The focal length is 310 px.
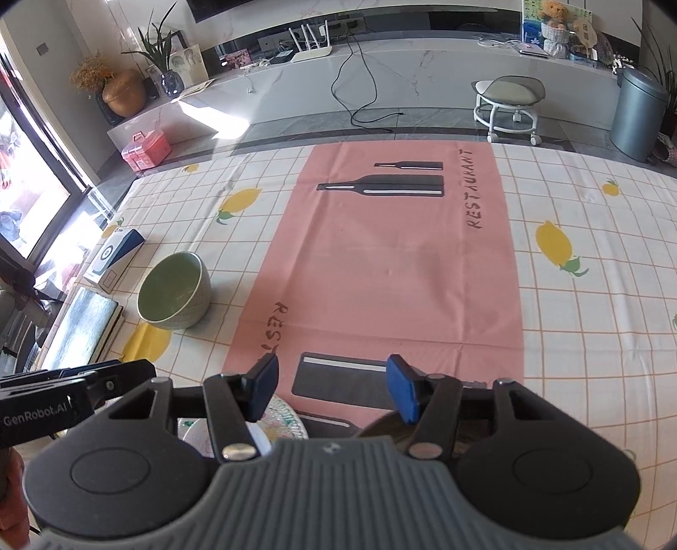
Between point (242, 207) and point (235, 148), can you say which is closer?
point (242, 207)

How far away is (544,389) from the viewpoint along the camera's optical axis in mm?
226

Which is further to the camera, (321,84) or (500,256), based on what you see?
(321,84)

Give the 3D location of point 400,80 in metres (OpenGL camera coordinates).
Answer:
(0.307, 0.925, -1.197)

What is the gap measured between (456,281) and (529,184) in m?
0.20

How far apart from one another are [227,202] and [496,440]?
494 millimetres

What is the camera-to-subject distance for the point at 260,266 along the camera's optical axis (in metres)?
0.38

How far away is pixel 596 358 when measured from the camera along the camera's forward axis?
0.22m

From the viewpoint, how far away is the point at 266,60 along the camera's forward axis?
4.459ft

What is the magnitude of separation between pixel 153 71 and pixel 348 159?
2002 mm

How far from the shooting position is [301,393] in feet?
0.92

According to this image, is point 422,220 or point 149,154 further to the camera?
point 149,154

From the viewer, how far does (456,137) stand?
1.11 metres

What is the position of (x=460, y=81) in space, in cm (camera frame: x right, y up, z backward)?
(56.8, 90.4, -111.1)

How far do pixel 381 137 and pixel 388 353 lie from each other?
115.0 cm

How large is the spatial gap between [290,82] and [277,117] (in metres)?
0.23

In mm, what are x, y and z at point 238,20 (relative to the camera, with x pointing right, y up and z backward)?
(-517, 1449, -1220)

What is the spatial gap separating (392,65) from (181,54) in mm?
1272

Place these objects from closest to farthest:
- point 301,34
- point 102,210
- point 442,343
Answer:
point 442,343
point 301,34
point 102,210

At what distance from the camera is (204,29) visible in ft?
4.17

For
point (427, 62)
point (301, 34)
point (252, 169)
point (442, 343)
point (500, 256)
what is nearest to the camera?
point (442, 343)

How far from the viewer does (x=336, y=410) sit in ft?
0.87

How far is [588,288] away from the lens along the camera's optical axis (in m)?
0.26
